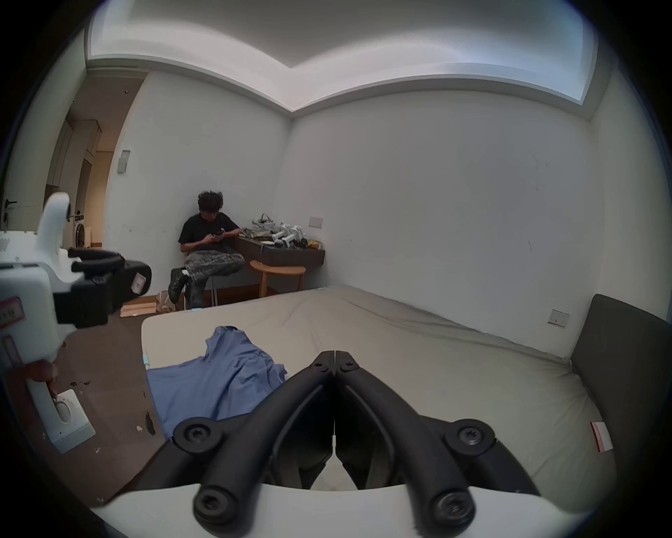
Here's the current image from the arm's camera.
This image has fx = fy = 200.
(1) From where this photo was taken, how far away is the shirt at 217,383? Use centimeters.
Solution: 43.2
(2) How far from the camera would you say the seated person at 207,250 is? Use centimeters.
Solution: 140.3
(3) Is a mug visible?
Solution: no
